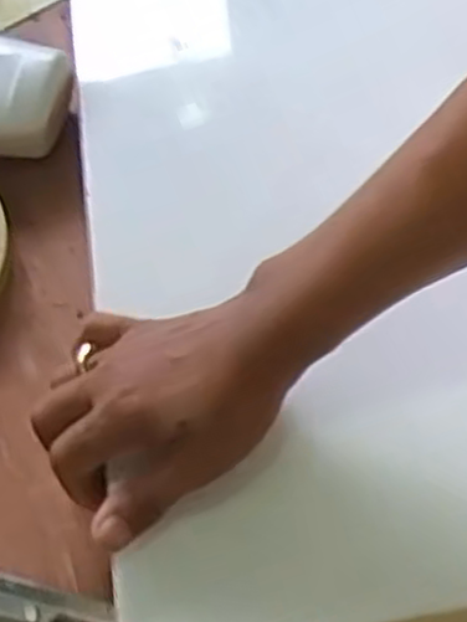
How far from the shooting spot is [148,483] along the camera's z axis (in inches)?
16.85

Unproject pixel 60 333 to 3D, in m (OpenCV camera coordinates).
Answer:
(-0.109, 0.013, 0.559)

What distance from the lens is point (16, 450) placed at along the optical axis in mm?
519

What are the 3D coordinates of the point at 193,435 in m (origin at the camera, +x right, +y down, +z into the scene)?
(-0.019, 0.058, 0.422)

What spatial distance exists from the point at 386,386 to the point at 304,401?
4.8 cm

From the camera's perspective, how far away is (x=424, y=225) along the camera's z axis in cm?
38.9

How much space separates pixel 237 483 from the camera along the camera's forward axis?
1.505ft

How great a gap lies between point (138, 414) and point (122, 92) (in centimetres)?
42.5

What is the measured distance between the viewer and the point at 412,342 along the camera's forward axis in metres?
0.491

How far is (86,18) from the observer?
73.5 centimetres

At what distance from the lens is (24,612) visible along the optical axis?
0.460 m

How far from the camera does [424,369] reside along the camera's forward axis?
0.493 meters

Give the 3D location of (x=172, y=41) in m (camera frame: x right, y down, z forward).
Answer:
(-0.054, -0.240, 0.760)

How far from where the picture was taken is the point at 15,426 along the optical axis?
525 millimetres
